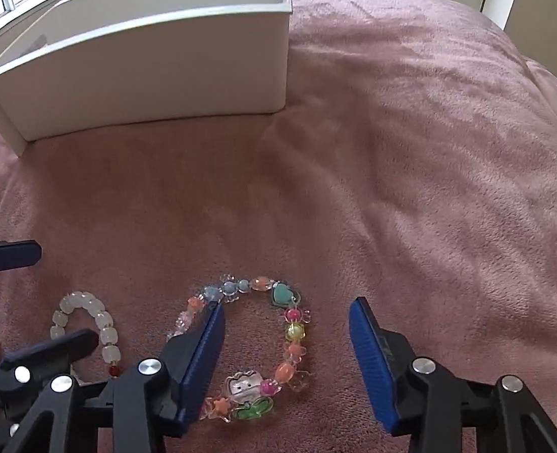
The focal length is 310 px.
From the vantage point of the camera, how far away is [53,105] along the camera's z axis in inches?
8.16

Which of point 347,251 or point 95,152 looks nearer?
point 347,251

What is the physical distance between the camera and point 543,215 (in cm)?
12.5

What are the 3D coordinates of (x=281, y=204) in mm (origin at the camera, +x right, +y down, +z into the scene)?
(2, -13, 186)

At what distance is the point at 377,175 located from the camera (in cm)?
17.6

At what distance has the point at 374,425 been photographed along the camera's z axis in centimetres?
11.2

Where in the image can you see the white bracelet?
(88, 324)

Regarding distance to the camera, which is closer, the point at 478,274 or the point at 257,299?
the point at 478,274

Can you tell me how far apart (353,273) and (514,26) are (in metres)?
1.092

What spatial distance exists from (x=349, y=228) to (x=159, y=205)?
12.0 cm

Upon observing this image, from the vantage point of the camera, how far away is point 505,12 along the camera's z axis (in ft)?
2.053

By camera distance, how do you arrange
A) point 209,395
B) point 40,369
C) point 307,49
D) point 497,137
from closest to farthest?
point 40,369
point 209,395
point 497,137
point 307,49

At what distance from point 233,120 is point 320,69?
0.093 m

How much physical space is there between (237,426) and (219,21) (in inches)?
8.88

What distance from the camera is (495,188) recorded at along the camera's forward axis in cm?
13.8

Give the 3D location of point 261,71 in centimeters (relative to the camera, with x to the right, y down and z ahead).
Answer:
(-1.3, -11.2, 20.5)

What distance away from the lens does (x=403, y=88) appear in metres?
0.203

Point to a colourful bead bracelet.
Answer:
(262, 347)

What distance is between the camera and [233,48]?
0.183 meters
